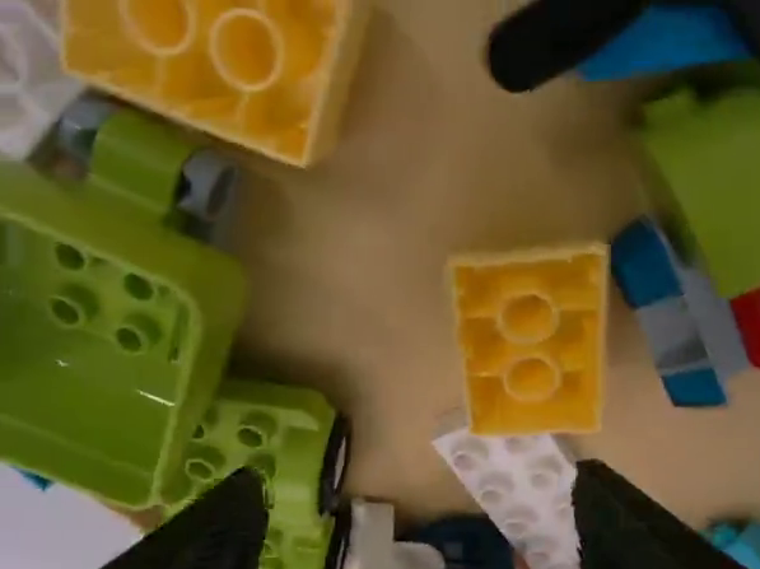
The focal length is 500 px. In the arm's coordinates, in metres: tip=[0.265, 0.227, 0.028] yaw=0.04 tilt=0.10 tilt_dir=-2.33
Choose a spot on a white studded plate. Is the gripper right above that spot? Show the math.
White studded plate: pixel (516, 498)
Spot straight below the gripper: (433, 332)
Error right in the image ≈ 0.028 m
Error up in the image ≈ -0.053 m
Image right, in the arm's axes = (cos(yaw), sin(yaw)) = (cos(0.04), sin(0.04)) = (0.999, 0.040)
Image up, in the arm's axes = (-sin(yaw), cos(yaw)) = (-0.040, 0.999)
Move = error right × image right + error up × image up = 0.028 × (0.999, 0.040) + (-0.053) × (-0.040, 0.999) = (0.030, -0.052) m
Target = tip + move = (0.265, 0.227) + (0.030, -0.052) = (0.295, 0.175) m
Length of the move = √(0.030² + (-0.052)²) = 0.060 m
Lined up (within 0.02 m)? 0.060 ≥ 0.02, so no
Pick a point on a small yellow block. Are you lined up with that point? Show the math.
Small yellow block: pixel (528, 341)
Spot straight below the gripper: (433, 332)
Error right in the image ≈ 0.024 m
Error up in the image ≈ 0.012 m
Image right, in the arm's axes = (cos(yaw), sin(yaw)) = (cos(0.04), sin(0.04)) = (0.999, 0.040)
Image up, in the arm's axes = (-sin(yaw), cos(yaw)) = (-0.040, 0.999)
Move = error right × image right + error up × image up = 0.024 × (0.999, 0.040) + 0.012 × (-0.040, 0.999) = (0.023, 0.013) m
Target = tip + move = (0.265, 0.227) + (0.023, 0.013) = (0.288, 0.240) m
Length of the move = √(0.023² + 0.013²) = 0.026 m
Lined up (within 0.02 m)? 0.026 ≥ 0.02, so no
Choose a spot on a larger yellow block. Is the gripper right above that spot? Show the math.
Larger yellow block: pixel (312, 107)
Spot straight below the gripper: (433, 332)
Error right in the image ≈ -0.023 m
Error up in the image ≈ 0.063 m
Image right, in the arm's axes = (cos(yaw), sin(yaw)) = (cos(0.04), sin(0.04)) = (0.999, 0.040)
Image up, in the arm's axes = (-sin(yaw), cos(yaw)) = (-0.040, 0.999)
Move = error right × image right + error up × image up = -0.023 × (0.999, 0.040) + 0.063 × (-0.040, 0.999) = (-0.025, 0.062) m
Target = tip + move = (0.265, 0.227) + (-0.025, 0.062) = (0.240, 0.289) m
Length of the move = √((-0.025)² + 0.062²) = 0.067 m
Lined up (within 0.02 m)? 0.067 ≥ 0.02, so no
